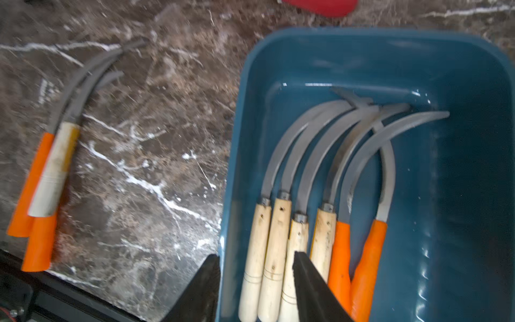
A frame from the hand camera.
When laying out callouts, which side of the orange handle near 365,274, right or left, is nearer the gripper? Left.
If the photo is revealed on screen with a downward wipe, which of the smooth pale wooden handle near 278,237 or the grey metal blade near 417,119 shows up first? The grey metal blade.
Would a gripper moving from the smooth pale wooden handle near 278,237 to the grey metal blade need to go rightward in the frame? Yes.
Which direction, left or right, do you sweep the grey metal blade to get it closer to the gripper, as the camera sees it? Left.
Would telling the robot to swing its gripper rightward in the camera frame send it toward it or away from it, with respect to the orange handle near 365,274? Toward it.
